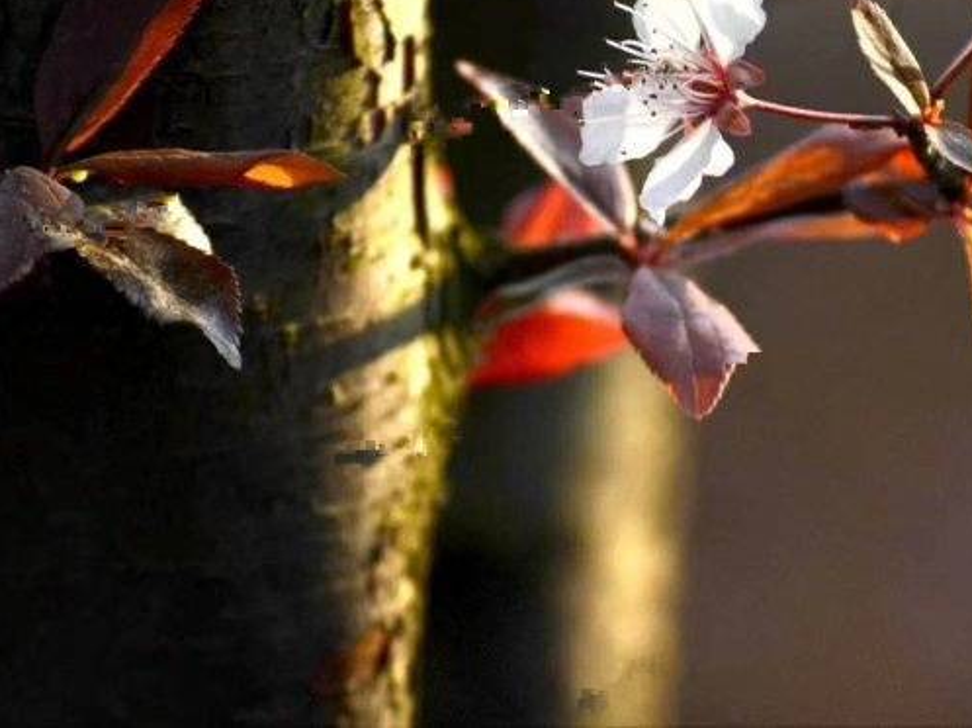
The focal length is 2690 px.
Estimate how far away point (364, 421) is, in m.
0.25
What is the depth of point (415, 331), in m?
0.25
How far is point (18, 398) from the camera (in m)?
0.23
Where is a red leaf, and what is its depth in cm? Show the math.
Position in the image: (206, 169)
Edges: (61, 167), (339, 171)
Size in the image = √((339 - 61)² + (171 - 167)²) = 278 px
True size ≈ 2.3 cm
Depth = focal length × true size / size in the image = 2690 × 2.3 / 278 = 22.3 cm
